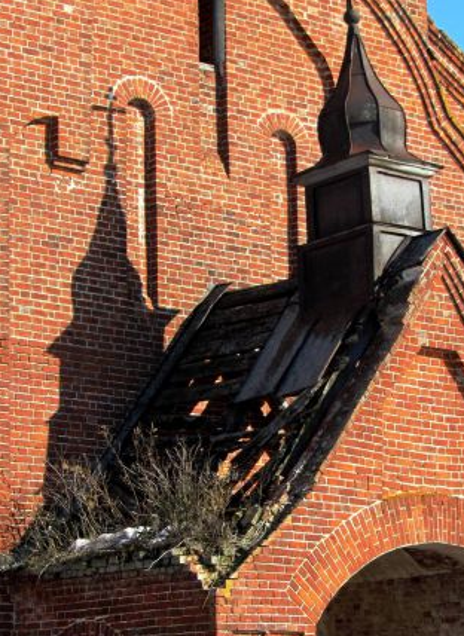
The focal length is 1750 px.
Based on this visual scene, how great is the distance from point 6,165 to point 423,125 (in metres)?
5.33

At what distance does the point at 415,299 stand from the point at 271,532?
248 centimetres

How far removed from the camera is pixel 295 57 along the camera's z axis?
1815 centimetres

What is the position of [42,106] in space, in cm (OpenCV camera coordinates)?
(-171, -191, 1596)

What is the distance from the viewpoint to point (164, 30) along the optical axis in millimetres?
17143

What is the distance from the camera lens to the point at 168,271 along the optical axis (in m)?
16.6

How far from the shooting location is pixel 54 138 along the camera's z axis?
16.0 meters

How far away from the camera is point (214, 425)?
1492 centimetres

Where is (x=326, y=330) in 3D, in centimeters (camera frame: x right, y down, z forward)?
(79, 11, 1469)

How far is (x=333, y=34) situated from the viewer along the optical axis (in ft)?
60.7

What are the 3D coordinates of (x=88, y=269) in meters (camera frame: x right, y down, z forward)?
(-1.30, -0.44, 15.97)

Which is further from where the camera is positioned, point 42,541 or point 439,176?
point 439,176

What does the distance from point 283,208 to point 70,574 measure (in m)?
5.30

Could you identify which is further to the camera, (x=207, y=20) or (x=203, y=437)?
(x=207, y=20)

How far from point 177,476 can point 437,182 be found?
627 cm

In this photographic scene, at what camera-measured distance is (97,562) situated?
13673 millimetres

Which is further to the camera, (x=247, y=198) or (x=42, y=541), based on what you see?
(x=247, y=198)

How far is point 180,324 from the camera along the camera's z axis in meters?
16.5

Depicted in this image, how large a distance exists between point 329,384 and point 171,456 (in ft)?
5.19

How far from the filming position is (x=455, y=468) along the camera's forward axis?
47.3 ft

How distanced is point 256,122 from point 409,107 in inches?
81.9
